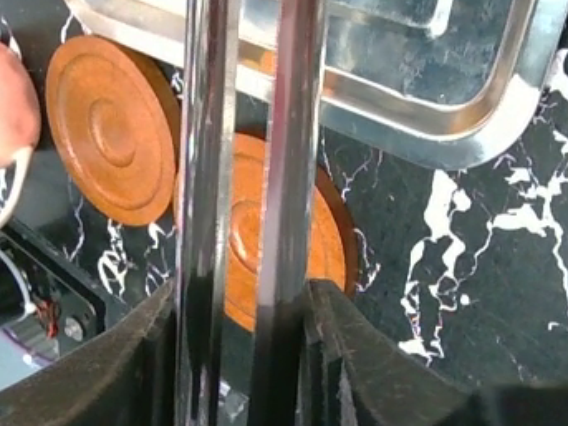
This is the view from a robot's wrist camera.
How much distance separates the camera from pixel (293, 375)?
Approx. 12.0 centimeters.
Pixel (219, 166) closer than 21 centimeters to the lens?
Yes.
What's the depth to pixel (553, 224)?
Approx. 23.2 centimeters.
